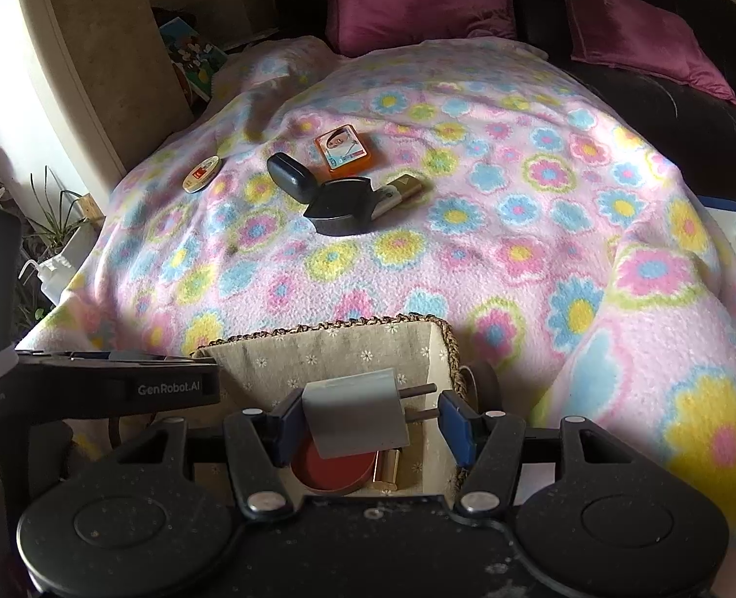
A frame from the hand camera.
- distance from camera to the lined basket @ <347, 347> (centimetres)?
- 28.1 centimetres.
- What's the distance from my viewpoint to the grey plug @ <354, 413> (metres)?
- 0.127 metres.
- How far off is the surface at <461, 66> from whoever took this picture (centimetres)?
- 66.7 centimetres.
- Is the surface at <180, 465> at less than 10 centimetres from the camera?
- Yes.
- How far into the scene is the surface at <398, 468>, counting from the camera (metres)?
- 0.250 metres.
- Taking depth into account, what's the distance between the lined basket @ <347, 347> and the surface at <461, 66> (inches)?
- 27.9 inches.
